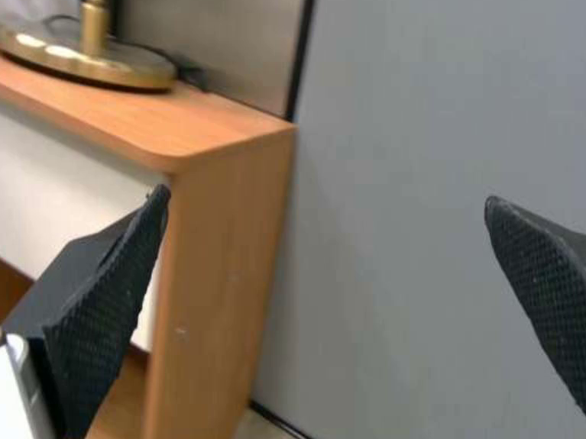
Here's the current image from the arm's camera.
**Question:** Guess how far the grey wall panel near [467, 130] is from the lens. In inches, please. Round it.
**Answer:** 21 in

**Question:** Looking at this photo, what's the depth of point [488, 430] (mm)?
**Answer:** 621 mm

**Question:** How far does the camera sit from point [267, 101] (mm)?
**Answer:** 609 mm

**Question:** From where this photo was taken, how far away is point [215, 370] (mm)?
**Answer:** 498 mm

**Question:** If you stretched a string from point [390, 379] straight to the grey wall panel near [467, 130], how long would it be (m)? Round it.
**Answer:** 0.33 m

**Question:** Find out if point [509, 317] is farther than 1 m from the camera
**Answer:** nope

